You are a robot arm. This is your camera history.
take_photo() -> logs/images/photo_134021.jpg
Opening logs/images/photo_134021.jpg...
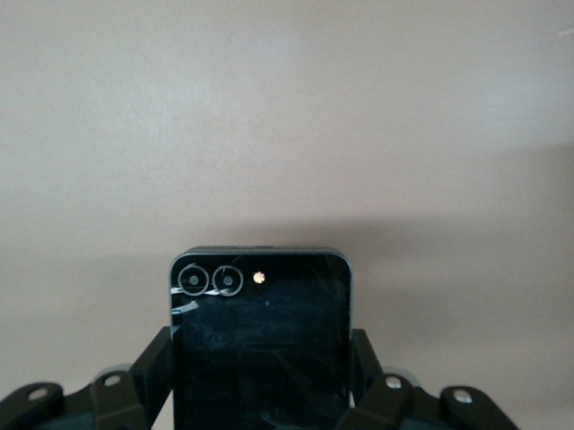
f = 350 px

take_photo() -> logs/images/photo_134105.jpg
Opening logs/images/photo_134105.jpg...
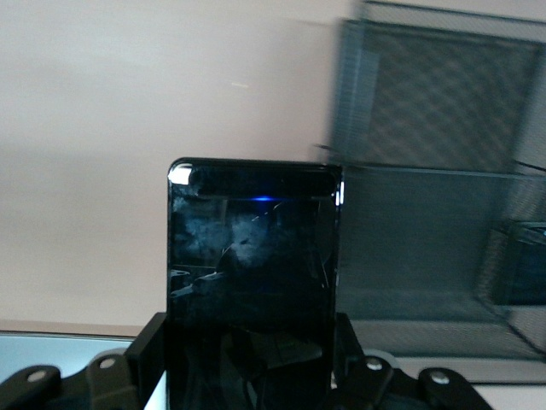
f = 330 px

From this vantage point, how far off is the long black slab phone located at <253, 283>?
15.3 centimetres

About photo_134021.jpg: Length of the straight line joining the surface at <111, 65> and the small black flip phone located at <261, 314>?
20.2 centimetres

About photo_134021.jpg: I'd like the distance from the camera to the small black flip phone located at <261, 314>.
14.6 centimetres

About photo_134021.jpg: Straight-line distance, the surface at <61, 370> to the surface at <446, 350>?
29.5 centimetres

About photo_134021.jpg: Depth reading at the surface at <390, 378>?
11.2 centimetres

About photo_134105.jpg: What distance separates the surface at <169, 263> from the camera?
15.3 centimetres

